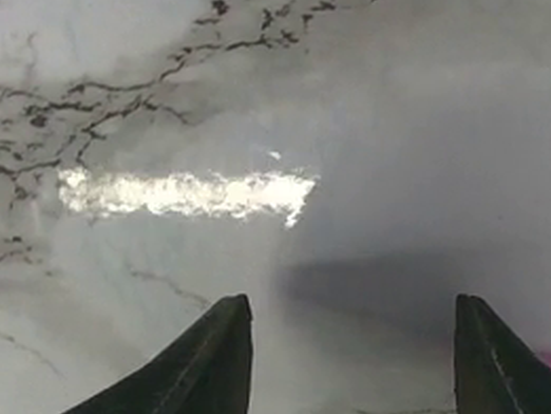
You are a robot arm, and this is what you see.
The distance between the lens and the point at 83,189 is 16.9 centimetres.
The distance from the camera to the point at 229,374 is 12.6 centimetres.
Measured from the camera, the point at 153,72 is 15.6 centimetres away.
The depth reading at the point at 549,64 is 13.2 centimetres.
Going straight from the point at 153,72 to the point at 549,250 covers 7.9 centimetres.
